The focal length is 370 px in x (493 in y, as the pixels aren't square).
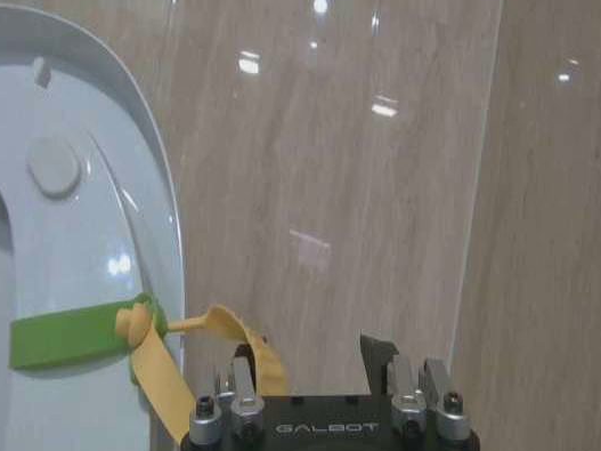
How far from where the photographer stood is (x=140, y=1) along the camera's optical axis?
53.5 centimetres

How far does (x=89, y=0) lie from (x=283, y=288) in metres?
0.41

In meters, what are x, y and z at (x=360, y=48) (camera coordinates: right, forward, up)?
(0.089, 0.558, 0.196)

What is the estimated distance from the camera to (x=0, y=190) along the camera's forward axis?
0.23 m

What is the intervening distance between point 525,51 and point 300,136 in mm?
312

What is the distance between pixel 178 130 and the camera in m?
0.53

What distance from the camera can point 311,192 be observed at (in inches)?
21.25

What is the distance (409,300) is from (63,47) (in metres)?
0.46

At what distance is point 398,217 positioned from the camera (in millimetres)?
541

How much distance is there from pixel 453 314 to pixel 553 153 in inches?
8.13

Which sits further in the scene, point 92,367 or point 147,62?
point 147,62

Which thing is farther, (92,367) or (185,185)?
(185,185)

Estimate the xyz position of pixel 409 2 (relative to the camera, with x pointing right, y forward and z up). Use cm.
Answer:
(16.5, 56.6, 25.1)

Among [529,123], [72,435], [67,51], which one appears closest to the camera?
[72,435]

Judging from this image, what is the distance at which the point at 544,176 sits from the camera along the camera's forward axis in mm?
414

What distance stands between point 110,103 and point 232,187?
9.82 inches

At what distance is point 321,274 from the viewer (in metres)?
0.53

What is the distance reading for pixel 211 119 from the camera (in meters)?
0.54

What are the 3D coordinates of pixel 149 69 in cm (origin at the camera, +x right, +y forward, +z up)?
(-21.4, 53.0, 16.5)

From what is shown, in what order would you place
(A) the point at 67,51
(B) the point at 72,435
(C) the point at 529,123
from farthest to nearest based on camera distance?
1. (C) the point at 529,123
2. (A) the point at 67,51
3. (B) the point at 72,435

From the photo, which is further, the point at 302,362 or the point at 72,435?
the point at 302,362

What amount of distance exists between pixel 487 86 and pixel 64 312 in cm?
58.2

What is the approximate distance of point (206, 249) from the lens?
51.9 centimetres
